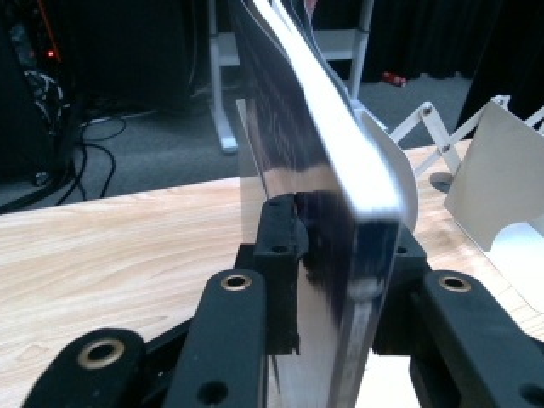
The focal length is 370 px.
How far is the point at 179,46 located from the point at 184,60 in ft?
0.175

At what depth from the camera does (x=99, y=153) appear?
160.8cm

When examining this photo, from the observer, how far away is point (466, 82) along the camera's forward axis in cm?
238.8

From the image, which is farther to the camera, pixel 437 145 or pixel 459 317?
pixel 437 145

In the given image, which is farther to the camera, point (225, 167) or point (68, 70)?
point (68, 70)

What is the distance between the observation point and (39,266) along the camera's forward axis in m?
0.361

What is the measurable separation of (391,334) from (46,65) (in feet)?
6.227

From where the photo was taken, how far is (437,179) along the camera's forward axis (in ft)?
1.577

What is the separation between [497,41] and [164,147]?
4.506 ft

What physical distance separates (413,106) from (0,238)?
2115 millimetres

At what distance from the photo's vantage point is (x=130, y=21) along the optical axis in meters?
1.489

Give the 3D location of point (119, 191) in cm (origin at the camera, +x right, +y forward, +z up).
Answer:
(-57.8, 143.0, 4.9)

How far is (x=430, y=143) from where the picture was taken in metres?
1.789

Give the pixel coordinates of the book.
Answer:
[327, 204]

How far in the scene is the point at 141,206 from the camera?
428mm

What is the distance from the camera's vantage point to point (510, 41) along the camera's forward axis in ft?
4.079

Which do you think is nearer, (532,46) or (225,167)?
(532,46)

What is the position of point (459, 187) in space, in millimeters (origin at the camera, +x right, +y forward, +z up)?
(201, 385, 17)
